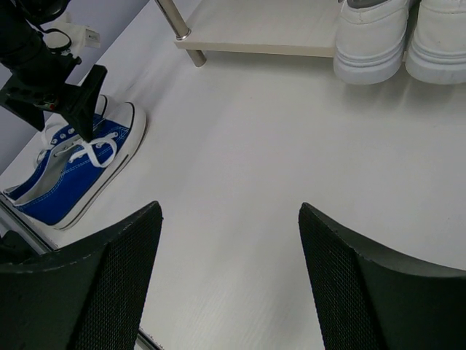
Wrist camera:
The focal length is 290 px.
Q: How far is the silver leg at column 172, row 20 in front of your fingers, counting only the gripper's forward direction? Tell me briefly.
A: About 0.422 m.
Q: How far should the hand move laterally to line up with the silver leg at column 172, row 20? Tell me briefly.
A: 0.103 m left or so.
